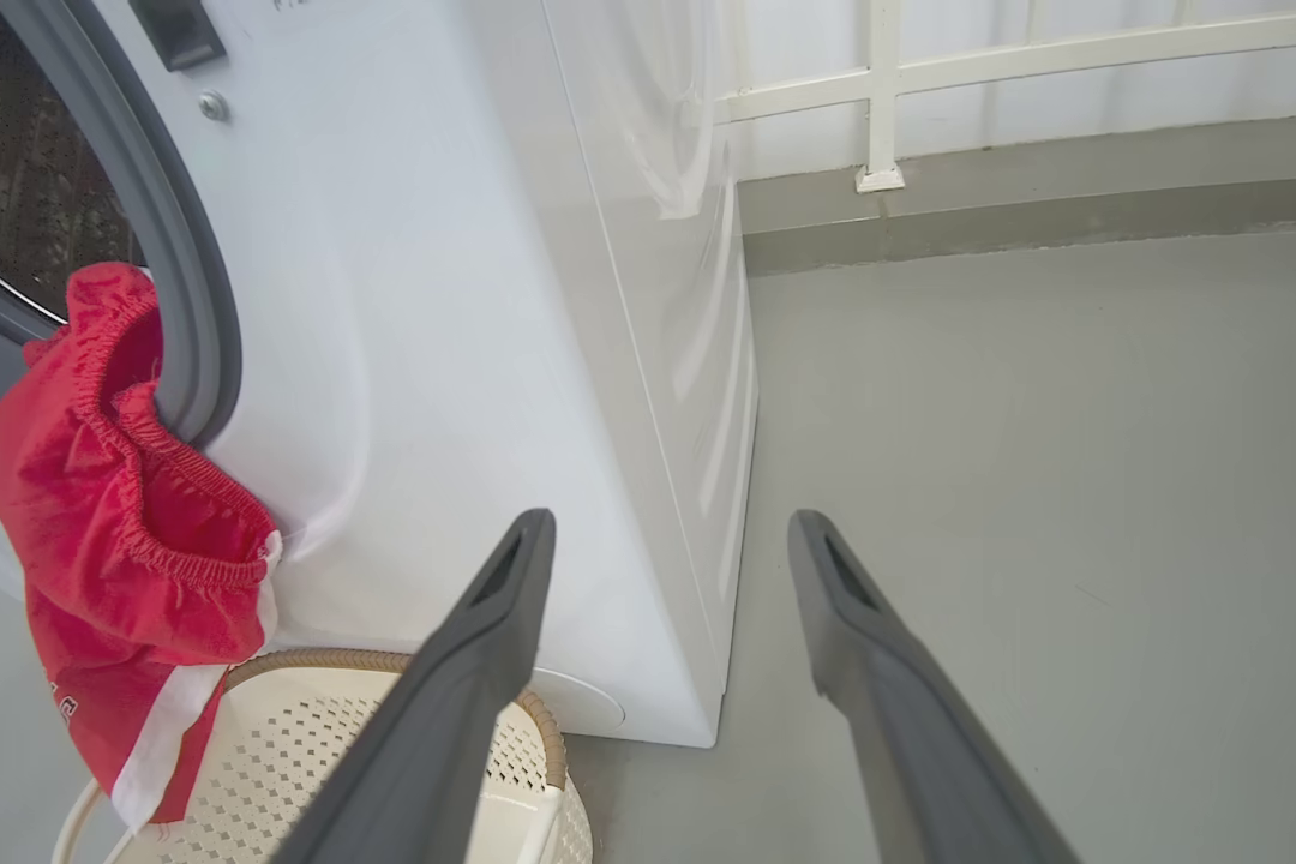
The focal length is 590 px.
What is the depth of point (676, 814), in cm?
39.8
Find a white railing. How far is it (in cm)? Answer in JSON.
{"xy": [881, 97], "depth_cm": 88.4}
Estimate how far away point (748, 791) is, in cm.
39.7
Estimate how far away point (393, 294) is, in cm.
19.4
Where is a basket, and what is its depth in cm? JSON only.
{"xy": [282, 743], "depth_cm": 42.3}
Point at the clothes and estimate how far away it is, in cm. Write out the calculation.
Pixel: (113, 516)
Edges: (25, 580), (259, 501)
Apparent size = √((259 − 25)² + (580 − 501)²) = 247 px
Real size ≈ 12.0 cm
Depth = focal length × real size ÷ apparent size = 590 × 12.0 ÷ 247 = 28.7 cm
